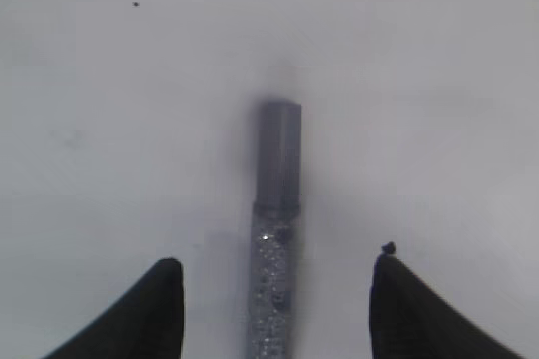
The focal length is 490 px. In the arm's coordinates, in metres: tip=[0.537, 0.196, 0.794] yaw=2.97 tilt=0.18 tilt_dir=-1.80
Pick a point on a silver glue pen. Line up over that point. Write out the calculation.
Silver glue pen: pixel (275, 279)
Where the gripper would land: (278, 274)
Offset right in the image ≈ -0.002 m
Offset up in the image ≈ -0.001 m
Image right, in the arm's axes = (cos(yaw), sin(yaw)) = (cos(2.97), sin(2.97)) = (-0.985, 0.171)
Image up, in the arm's axes = (-sin(yaw), cos(yaw)) = (-0.171, -0.985)
Move = offset right * image right + offset up * image up = -0.002 * (-0.985, 0.171) + (-0.001) * (-0.171, -0.985) = (0.002, 0.001) m
New position = tip + move = (0.537, 0.196) + (0.002, 0.001) = (0.539, 0.197) m
Distance to move = sqrt(0.002^2 + 0.001^2) = 0.002 m
Lined up already (within 0.02 m)? 0.002 < 0.02, so yes
